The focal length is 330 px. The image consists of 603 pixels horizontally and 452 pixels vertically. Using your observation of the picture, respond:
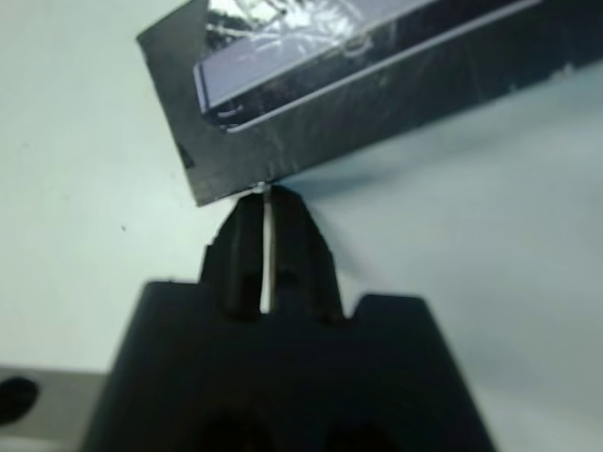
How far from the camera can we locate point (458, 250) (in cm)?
11.0

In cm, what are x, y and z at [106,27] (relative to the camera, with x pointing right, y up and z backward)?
(-7.4, 7.6, -11.7)

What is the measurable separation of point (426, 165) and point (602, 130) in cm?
4.5

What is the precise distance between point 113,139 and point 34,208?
6.3 cm

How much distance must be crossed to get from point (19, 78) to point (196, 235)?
0.347 feet

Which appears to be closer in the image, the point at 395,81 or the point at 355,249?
the point at 395,81

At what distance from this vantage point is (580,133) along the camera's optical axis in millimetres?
96

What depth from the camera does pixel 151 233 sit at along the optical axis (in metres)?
0.134

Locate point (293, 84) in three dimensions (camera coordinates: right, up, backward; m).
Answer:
(-0.002, 0.038, -0.089)

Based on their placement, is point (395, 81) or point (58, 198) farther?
point (58, 198)

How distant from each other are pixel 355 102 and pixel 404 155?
0.094ft

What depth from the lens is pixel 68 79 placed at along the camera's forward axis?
0.124 meters

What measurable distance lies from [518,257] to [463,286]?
0.058ft

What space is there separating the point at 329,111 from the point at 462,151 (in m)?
0.044

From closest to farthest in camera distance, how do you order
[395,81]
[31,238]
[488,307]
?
1. [395,81]
2. [488,307]
3. [31,238]

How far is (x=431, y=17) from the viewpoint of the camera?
78mm

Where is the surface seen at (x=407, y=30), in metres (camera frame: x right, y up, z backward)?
(0.025, 0.046, -0.080)

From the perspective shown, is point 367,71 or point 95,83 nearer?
point 367,71

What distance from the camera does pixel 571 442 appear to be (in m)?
0.116

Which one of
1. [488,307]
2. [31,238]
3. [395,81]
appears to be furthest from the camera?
[31,238]

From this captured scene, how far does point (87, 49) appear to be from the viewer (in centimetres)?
12.0

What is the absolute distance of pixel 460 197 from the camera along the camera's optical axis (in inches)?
4.18

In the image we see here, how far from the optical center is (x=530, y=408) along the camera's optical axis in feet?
0.382
